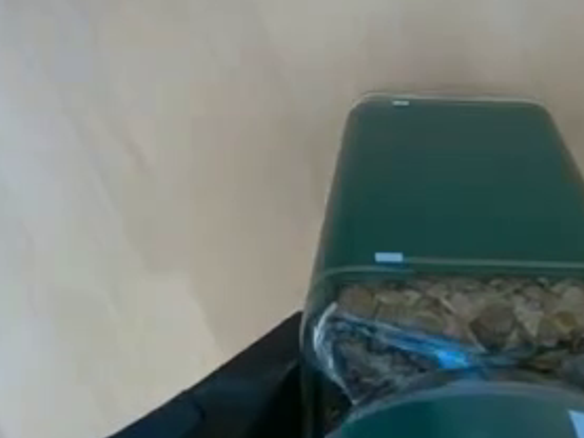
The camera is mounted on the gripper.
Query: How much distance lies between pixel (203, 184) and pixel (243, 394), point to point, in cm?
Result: approx. 11.3 cm
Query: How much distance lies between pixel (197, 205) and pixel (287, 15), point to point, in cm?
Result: approx. 5.6 cm
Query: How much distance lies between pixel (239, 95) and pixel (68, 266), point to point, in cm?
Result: approx. 7.7 cm
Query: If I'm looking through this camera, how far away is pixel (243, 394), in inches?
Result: approx. 3.0 in
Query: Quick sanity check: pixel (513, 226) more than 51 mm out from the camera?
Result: yes
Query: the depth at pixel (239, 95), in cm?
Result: approx. 17.4 cm
